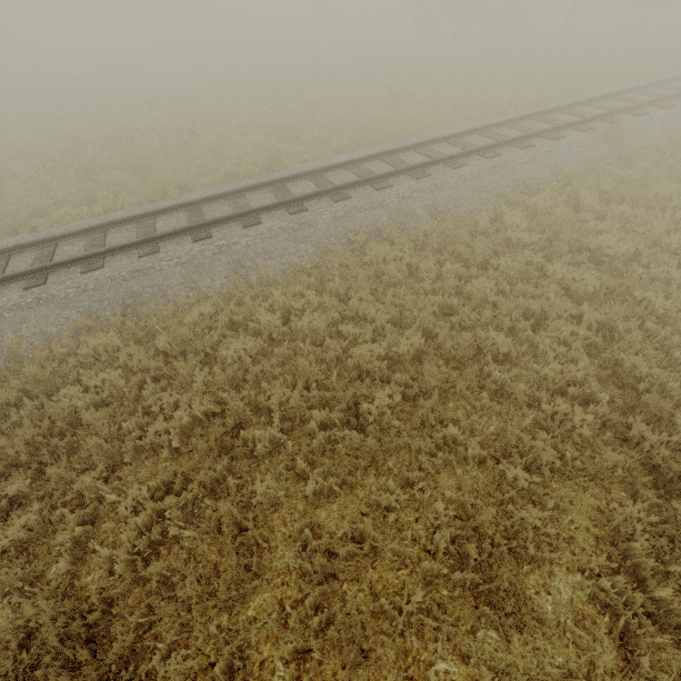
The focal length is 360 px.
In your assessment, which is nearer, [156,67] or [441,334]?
[441,334]

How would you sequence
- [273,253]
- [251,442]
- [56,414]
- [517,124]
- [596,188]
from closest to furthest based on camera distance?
[251,442], [56,414], [273,253], [596,188], [517,124]

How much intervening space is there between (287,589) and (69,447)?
3927 mm

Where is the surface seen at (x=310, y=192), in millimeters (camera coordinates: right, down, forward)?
(-791, -3848, 9184)

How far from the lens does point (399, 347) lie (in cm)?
574

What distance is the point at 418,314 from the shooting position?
639cm

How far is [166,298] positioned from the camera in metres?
7.28

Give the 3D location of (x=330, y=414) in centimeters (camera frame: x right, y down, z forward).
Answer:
(-15, 107, 514)

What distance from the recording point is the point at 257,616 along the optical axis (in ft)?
12.5

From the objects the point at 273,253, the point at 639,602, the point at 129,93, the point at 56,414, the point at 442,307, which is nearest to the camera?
the point at 639,602

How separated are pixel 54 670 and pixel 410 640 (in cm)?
347

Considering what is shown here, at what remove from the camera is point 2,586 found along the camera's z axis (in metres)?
3.92

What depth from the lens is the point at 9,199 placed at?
12621 millimetres

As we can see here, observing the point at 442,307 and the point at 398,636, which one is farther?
the point at 442,307

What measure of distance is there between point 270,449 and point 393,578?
215cm

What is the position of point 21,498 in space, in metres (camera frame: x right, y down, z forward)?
(-4.46, 2.20, 4.93)

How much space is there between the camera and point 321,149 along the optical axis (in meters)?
12.7

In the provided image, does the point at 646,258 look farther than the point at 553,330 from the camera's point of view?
Yes

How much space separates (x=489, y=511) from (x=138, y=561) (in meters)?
3.94

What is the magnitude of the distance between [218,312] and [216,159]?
29.3ft

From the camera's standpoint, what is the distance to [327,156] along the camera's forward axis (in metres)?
13.0

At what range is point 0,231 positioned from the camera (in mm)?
10686
